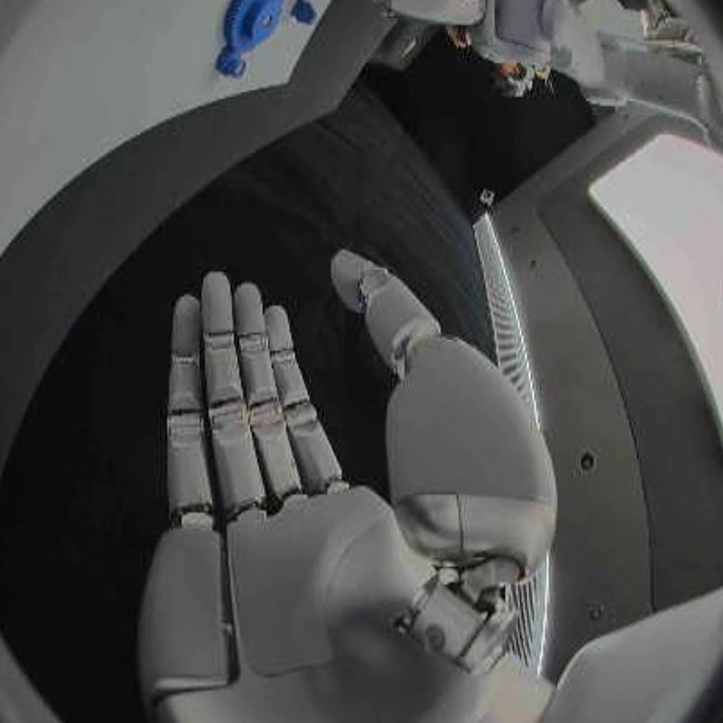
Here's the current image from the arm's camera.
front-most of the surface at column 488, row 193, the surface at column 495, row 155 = the surface at column 495, row 155
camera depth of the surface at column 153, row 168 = 0.15 m
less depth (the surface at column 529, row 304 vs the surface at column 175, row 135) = the surface at column 175, row 135
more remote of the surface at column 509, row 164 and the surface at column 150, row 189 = the surface at column 509, row 164
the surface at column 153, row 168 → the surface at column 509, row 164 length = 3.20 m
